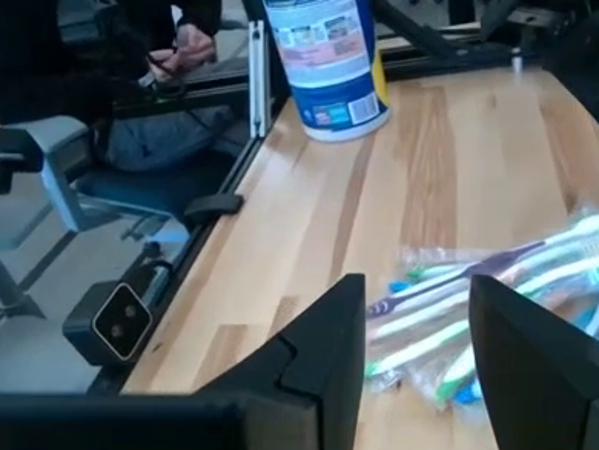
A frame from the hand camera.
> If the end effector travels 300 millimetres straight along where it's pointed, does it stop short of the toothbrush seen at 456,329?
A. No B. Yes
A. No
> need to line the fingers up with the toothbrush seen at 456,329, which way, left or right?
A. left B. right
B. right
